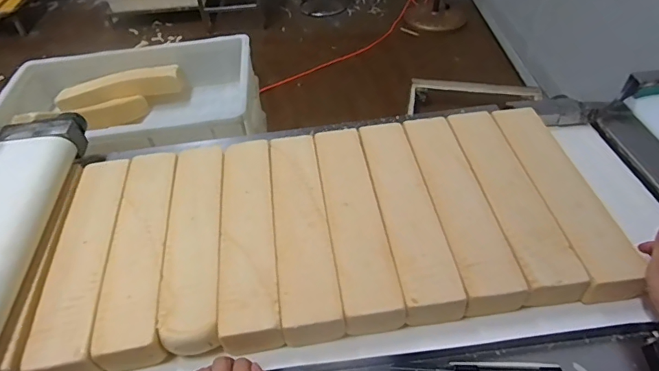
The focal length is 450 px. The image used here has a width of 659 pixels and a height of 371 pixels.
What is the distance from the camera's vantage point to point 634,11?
1687 millimetres

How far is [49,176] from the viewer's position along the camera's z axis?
697 mm

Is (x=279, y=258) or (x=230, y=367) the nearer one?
(x=230, y=367)

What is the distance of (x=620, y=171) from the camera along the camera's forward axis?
79.9cm

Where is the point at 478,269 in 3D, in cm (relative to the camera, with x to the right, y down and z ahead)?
(19.4, 11.0, 58.1)

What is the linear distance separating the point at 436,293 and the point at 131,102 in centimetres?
108.4

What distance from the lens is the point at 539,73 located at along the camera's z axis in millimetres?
2448

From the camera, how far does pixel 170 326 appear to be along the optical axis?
0.552 m

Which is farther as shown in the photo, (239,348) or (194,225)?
(194,225)

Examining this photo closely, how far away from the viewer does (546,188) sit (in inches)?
26.51

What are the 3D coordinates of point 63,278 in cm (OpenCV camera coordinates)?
(-35.7, 12.4, 60.1)

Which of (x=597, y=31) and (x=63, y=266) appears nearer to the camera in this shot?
(x=63, y=266)

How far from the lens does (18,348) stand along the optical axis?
543 mm

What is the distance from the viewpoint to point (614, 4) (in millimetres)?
1755

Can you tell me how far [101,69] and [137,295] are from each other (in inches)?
38.77

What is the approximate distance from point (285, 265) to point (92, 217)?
315 mm

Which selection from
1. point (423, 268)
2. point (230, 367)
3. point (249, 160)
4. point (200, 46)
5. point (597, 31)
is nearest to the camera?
point (230, 367)

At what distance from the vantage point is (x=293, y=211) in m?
0.668

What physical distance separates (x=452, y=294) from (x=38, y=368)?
1.620 feet

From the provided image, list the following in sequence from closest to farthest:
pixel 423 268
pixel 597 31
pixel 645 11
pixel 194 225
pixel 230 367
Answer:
pixel 230 367
pixel 423 268
pixel 194 225
pixel 645 11
pixel 597 31

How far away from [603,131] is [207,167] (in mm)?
747

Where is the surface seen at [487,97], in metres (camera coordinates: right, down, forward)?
(0.868, -0.482, 2.440)

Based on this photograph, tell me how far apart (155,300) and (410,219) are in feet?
1.184
